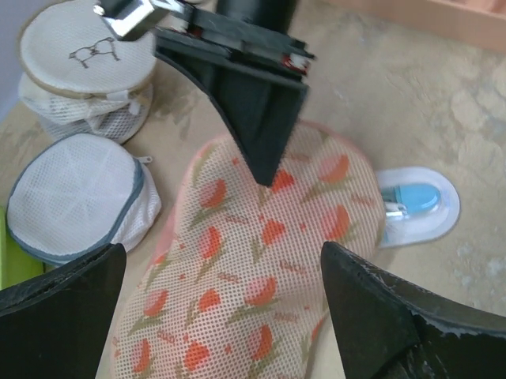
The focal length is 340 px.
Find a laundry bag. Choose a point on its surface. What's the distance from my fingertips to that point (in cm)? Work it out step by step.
Where the fingertips would meet: at (221, 248), depth ~ 14.8 cm
Laundry bag: at (86, 87), depth ~ 37.0 cm
Ahead = object depth - fingertip depth = 37.0 - 14.8 = 22.2 cm
Right of the fingertips ~ -15.9 cm
Down from the fingertips ~ -14.0 cm
Straight-line distance = sqrt(ahead**2 + right**2 + down**2) = sqrt(22.2**2 + (-15.9)**2 + (-14.0)**2) = 30.7 cm
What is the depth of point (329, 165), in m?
0.287
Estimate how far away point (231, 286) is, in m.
0.284
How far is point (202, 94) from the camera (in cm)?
43.7
